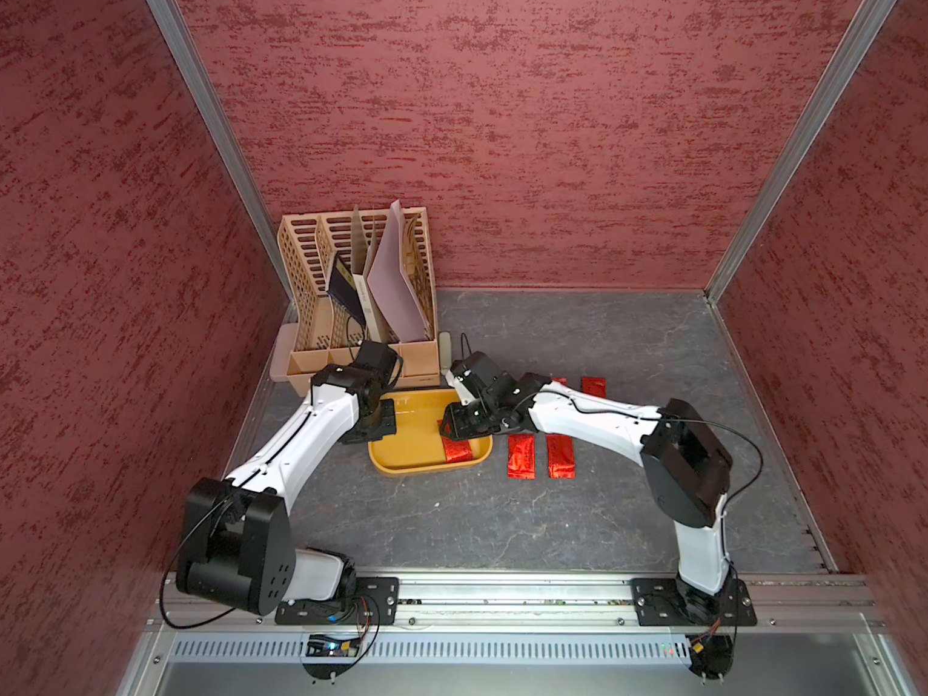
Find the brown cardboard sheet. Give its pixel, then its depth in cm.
(357, 228), 101.9 cm
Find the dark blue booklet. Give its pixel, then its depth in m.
(340, 288), 0.999 m
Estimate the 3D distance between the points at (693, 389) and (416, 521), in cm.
69.3
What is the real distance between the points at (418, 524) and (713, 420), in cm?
68.6
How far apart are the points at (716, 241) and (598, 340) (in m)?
0.406
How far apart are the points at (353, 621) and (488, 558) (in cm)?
24.6
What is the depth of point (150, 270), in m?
0.734
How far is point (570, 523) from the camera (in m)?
0.845
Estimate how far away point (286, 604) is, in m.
0.749
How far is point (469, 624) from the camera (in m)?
0.740
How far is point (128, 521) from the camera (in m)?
0.696
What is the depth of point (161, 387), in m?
0.759
